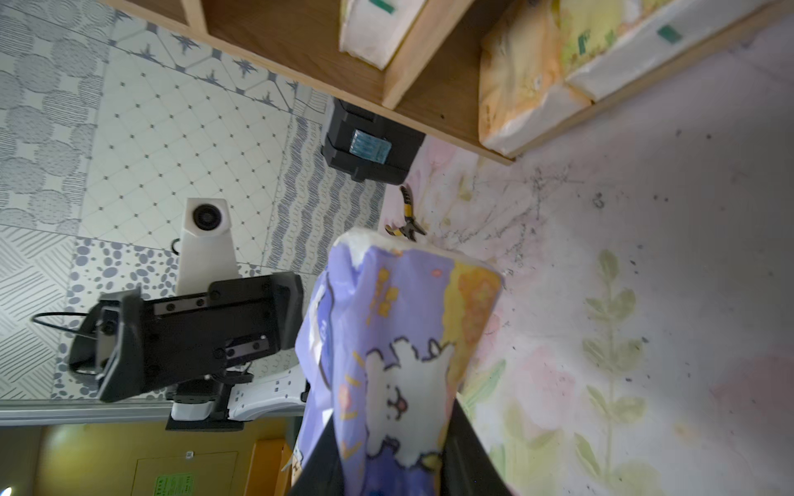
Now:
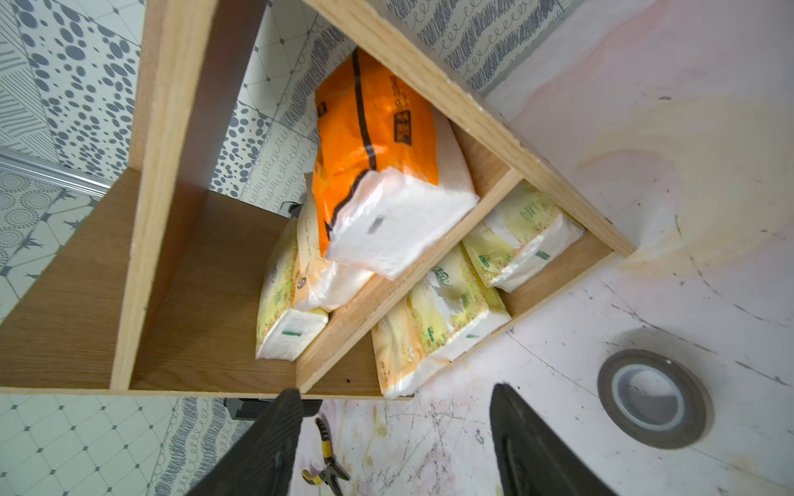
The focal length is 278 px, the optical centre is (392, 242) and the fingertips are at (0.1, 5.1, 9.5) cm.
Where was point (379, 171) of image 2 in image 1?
out of view
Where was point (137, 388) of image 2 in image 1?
[215, 36]
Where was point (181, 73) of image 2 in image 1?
out of view
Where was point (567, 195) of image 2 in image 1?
out of view
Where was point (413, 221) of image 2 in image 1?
out of view
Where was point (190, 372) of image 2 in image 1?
[269, 40]
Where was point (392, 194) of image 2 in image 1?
out of view
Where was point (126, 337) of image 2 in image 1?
out of view
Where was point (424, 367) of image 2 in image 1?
[550, 103]
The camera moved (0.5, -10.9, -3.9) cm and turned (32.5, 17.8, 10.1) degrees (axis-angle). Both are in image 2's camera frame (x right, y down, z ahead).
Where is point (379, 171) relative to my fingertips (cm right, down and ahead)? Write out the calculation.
Same point in image 1: out of view, so can't triangulate
Depth ≈ 14.0 cm
Right of the camera ≈ -0.7 cm
Down from the camera ≈ -3.4 cm
From the fingertips = (right, down, depth) - fingertips = (-0.7, -3.4, 14.0) - (0.1, 5.1, 9.5) = (-0.8, -8.5, 4.5) cm
Is that point where the fingertips would close? no
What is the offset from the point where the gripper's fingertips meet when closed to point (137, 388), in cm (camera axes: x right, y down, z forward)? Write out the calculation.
Same point in image 1: (215, 36)
Lens distortion: small, but non-square pixels can throw off triangulation
Depth ≈ 23.2 cm
Right of the camera ≈ -21.4 cm
Down from the camera ≈ 11.4 cm
From the fingertips = (right, down, depth) - fingertips = (-21.4, 11.4, 23.2) - (0.1, 5.1, 9.5) = (-21.5, 6.3, 13.7) cm
Is that point where the fingertips would close? no
